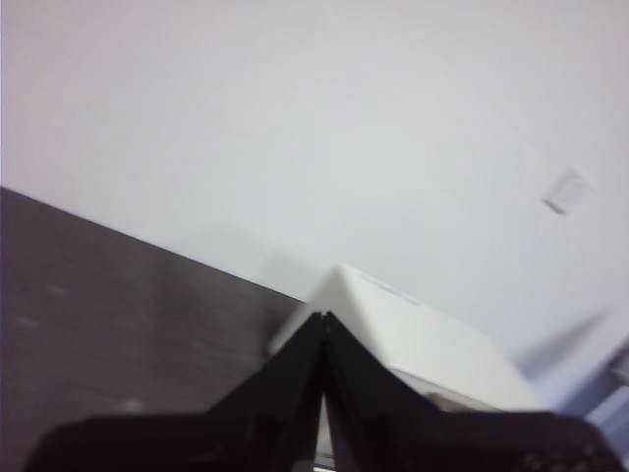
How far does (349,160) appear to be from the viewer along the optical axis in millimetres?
786

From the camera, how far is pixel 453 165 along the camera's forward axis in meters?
0.842

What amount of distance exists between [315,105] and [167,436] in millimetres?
705

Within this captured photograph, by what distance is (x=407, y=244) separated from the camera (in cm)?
91.4

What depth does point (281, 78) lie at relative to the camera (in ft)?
2.236

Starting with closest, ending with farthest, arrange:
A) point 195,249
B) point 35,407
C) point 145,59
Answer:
point 35,407 → point 145,59 → point 195,249

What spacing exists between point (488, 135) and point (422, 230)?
21.8 cm

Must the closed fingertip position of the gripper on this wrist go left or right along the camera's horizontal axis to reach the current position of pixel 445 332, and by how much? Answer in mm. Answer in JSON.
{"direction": "right", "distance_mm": 181}

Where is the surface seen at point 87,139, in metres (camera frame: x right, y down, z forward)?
(-0.340, -0.142, 0.652)

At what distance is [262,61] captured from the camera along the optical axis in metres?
0.662

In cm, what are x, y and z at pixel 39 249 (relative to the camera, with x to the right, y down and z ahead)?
(-37.5, 1.7, 59.7)

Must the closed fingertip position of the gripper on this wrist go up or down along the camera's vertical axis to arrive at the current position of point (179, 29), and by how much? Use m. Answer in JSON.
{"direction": "up", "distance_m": 0.312}

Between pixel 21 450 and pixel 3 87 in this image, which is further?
pixel 3 87

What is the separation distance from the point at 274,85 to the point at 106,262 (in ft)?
1.194

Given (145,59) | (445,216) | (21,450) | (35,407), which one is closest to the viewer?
(21,450)

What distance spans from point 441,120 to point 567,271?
55.9cm

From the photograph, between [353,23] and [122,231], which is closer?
[353,23]

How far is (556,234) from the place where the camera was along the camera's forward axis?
1.005 meters

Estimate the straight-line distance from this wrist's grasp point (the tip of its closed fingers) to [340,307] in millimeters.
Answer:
464

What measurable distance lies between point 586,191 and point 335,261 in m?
0.561

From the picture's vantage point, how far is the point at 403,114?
30.20 inches

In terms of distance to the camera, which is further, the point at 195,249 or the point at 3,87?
the point at 195,249

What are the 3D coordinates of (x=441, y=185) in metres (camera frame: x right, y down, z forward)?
(0.231, -0.099, 0.860)

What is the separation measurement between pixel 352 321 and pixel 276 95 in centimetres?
36.9

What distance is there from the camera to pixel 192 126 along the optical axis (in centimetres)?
68.2

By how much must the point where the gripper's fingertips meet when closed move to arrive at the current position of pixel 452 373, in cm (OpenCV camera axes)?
(15.7, 13.6, 42.0)

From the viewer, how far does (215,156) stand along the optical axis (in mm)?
719
